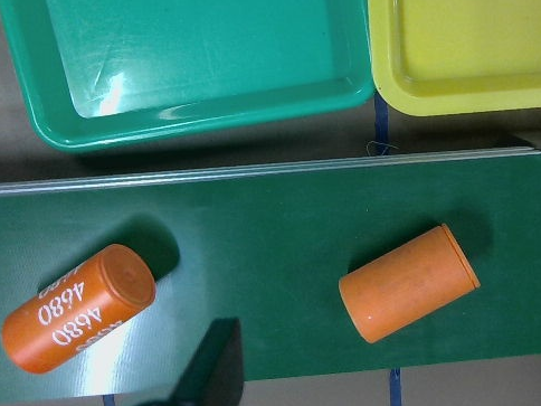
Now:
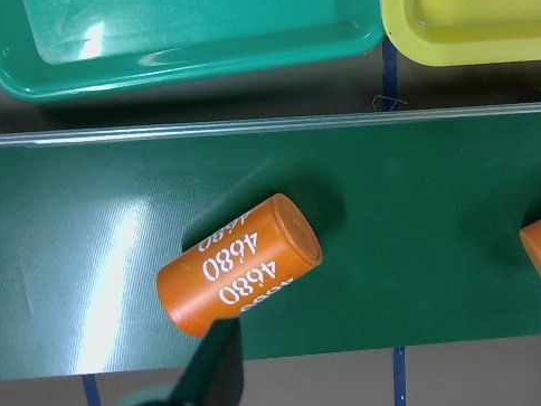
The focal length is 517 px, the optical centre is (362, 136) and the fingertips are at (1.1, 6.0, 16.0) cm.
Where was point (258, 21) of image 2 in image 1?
[265, 79]
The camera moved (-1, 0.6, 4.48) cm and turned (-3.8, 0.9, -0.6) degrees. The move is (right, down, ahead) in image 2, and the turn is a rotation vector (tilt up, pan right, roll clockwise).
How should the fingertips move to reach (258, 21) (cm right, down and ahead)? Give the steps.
Match in image 1: (265, 79)
Lens distortion: small
Without the rotation = (265, 79) rotated by (3.8, -0.9, 0.6) degrees = (256, 43)
Parallax in y = 43 − 21 = 22 px
Pixels from centre = 43 − 136 = -93 px
Depth = (focal length × move down − pixels from centre × move ahead) ÷ parallax = (517 × 0.6 − (-93) × 4.48) ÷ 22 = (310.2 − (-416.64)) ÷ 22 = 726.84 ÷ 22 = 33.0 cm
Right of the camera = (x − centre x) × depth ÷ focal length = (258 − 362) × 33.0 ÷ 517 = -6.6 cm
Down from the camera = (y − centre y) × depth ÷ focal length = (21 − 136) × 33.0 ÷ 517 = -7.3 cm
From the fingertips = (right, down, depth) − fingertips = (-6.6, -7.3, 33.0) − (1.1, 6.0, 16.0) = (-7.7, -13.3, 17.0) cm
Would closing now pinch that exact spot? no
